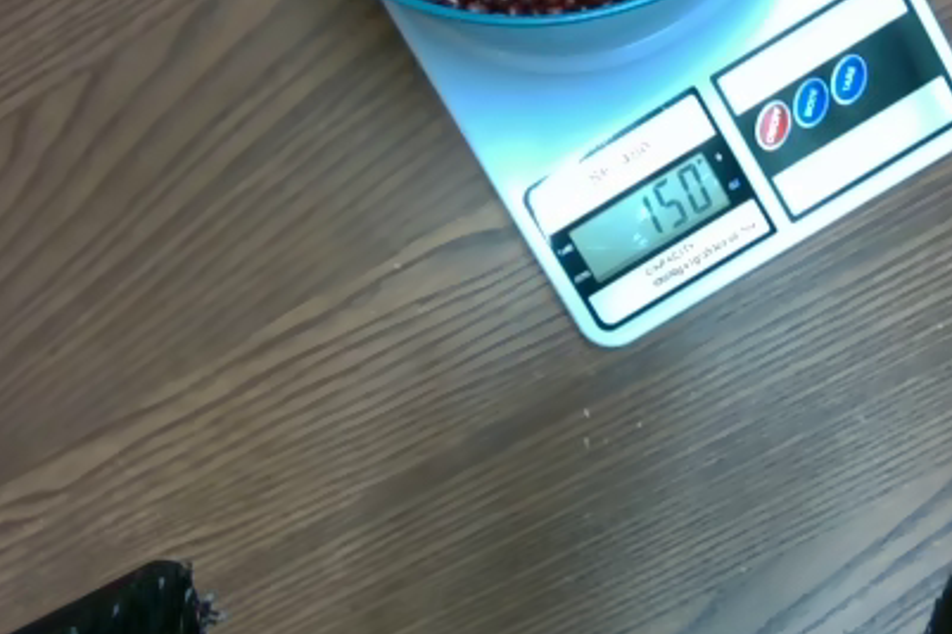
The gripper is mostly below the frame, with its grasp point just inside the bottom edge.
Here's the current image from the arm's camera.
How far is it, along the gripper's heading, from the fingertips to the display @ (661,212) (cm)?

In the pointing direction, the distance still to close between the jaws and the display @ (661,212) is 18.1 centimetres.

How far is it, along the gripper's heading, from the fingertips to the white scale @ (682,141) (cm)?

In the pointing direction, the distance still to close between the jaws and the white scale is 18.7 centimetres.

On which side, left or right, of the fingers is the display @ (661,212)?

For alignment with the display @ (661,212), the direction of travel is right.

Where is the white scale left-right relative to the gripper fingers, and how far (cm)?

For the fingers to line up with the white scale, the hand should shift 3.5 centimetres right.

